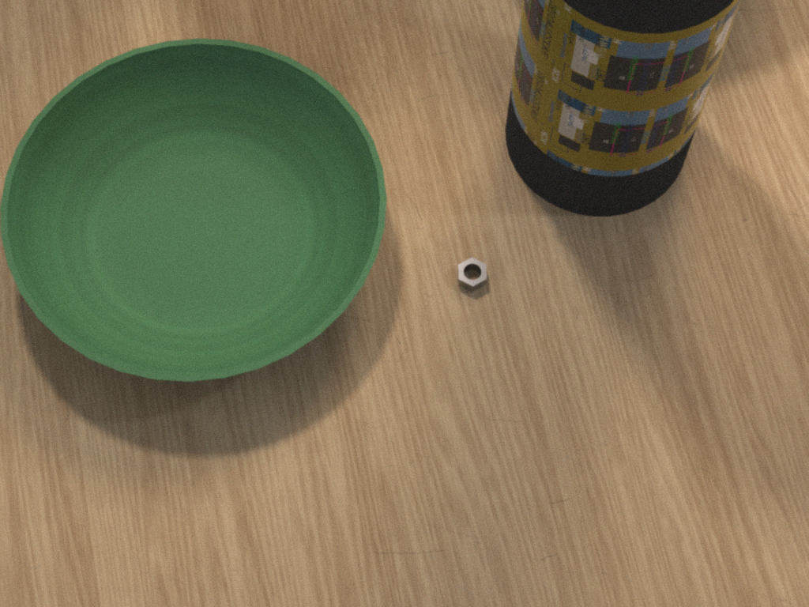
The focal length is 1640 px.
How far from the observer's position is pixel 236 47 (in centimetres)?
76.5

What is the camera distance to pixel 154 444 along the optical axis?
72.2cm

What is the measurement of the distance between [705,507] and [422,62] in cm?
25.7

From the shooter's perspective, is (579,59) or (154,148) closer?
(579,59)

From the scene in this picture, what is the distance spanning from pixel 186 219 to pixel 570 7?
0.22 meters

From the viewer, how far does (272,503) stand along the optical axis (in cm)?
71.2

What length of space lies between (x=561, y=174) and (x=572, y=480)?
139 mm

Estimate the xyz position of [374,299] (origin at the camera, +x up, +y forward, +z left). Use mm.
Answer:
(2, 752, 14)

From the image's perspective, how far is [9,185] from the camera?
734 mm

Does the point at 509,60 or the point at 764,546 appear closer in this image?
the point at 764,546

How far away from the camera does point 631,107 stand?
2.229 ft

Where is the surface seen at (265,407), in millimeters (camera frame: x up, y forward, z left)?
(-46, 730, 62)

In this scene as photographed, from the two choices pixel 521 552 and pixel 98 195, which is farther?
pixel 98 195

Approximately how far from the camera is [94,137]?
766 mm

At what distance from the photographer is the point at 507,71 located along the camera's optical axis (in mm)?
803

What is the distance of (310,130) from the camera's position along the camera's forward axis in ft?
2.52

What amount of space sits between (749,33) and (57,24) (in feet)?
1.13

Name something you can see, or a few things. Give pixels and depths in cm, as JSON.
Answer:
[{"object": "nut", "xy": [472, 266], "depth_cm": 75.6}]
